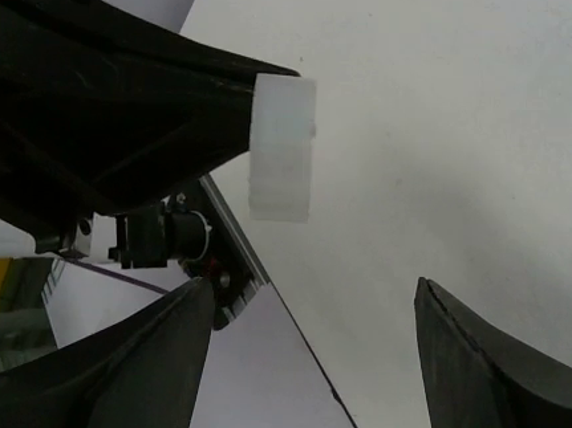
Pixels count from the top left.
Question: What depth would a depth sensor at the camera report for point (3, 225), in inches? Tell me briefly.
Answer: 19.9 in from the camera.

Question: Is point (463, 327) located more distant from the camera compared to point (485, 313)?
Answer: no

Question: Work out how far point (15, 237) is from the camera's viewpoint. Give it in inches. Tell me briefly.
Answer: It's 20.1 in away.

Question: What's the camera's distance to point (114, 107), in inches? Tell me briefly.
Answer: Point (114, 107) sits about 6.8 in away.

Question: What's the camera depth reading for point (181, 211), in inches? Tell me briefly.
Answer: 28.5 in, roughly.

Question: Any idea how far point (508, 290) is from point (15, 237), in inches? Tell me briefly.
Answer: ~17.6 in

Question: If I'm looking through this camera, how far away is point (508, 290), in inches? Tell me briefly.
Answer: The camera is 15.7 in from point (508, 290).

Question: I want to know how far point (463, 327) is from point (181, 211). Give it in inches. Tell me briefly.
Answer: Best guess: 25.5 in.

